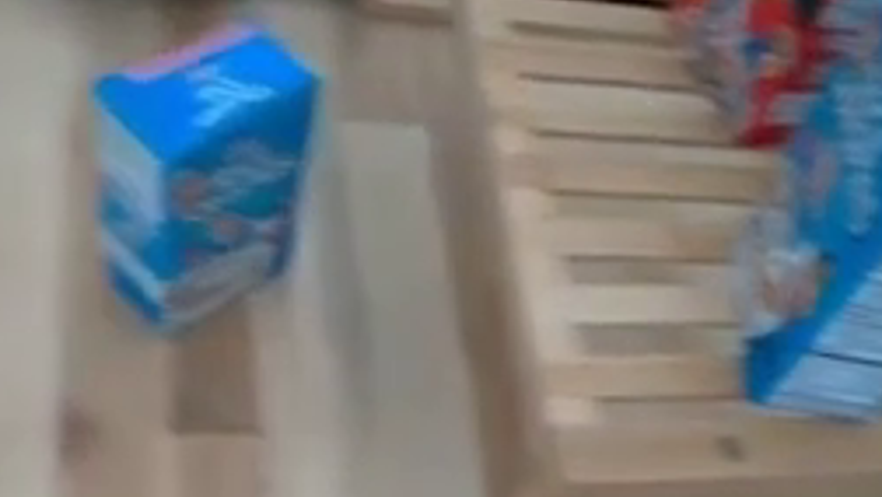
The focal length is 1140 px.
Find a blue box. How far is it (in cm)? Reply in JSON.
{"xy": [208, 110], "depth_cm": 42.0}
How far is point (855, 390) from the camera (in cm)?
35.6
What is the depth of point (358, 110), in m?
0.614
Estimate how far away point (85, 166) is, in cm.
54.1
